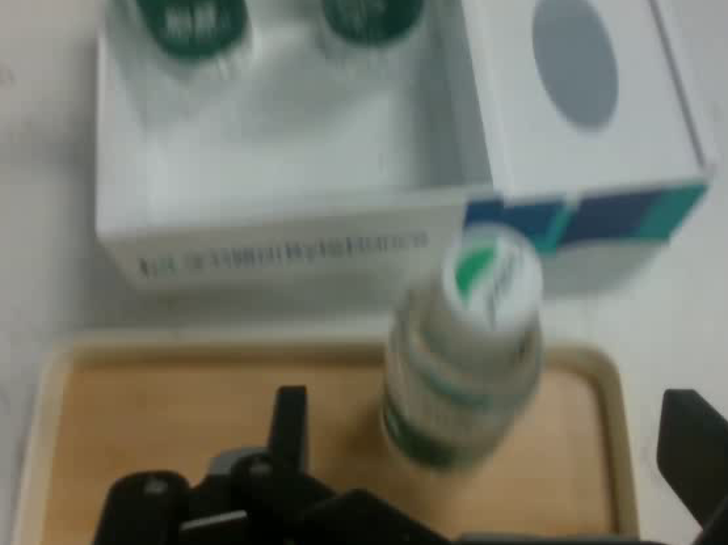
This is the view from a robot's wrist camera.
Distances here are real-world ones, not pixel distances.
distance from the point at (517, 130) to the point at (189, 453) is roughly 23.3 centimeters
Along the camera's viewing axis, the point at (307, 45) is 50.3 centimeters out.
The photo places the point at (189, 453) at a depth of 40.9 centimeters.
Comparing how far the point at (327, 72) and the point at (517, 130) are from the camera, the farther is the point at (327, 72).
